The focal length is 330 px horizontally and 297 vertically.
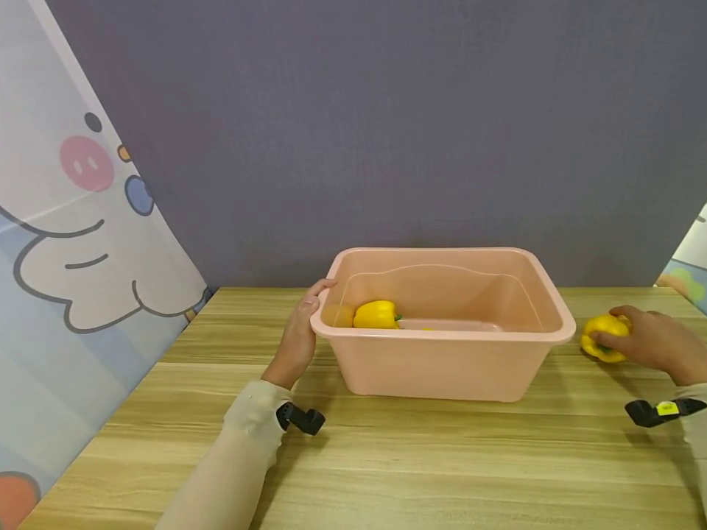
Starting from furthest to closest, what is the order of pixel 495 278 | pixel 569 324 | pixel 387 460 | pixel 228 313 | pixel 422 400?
1. pixel 228 313
2. pixel 495 278
3. pixel 422 400
4. pixel 387 460
5. pixel 569 324

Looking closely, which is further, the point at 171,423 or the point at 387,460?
the point at 171,423

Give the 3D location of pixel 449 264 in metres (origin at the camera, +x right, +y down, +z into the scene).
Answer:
(0.167, 0.000, 0.565)

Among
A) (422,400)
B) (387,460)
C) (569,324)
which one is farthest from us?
(422,400)

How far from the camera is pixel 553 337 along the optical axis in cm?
37.2

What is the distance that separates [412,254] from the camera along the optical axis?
567mm

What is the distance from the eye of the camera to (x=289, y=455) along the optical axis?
0.445 m

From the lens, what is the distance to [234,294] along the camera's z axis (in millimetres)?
793

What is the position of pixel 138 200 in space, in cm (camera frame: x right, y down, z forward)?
(-37.2, -12.5, 61.0)

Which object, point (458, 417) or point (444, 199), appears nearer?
point (458, 417)

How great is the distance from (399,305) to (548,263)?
32.2 centimetres

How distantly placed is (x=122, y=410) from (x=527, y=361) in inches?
23.87

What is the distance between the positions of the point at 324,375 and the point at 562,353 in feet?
1.312

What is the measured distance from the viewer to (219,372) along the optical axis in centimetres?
58.7

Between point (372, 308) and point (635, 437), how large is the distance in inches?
16.20

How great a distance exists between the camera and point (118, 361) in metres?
0.555

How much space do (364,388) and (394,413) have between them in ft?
0.190

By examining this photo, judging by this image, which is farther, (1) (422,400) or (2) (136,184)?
(2) (136,184)

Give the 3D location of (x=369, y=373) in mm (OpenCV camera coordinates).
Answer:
(22, 169, 466)

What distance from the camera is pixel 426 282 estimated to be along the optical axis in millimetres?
591

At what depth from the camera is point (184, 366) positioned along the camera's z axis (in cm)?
60.3

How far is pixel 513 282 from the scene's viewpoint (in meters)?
0.542

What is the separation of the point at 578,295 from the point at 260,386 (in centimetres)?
62.9
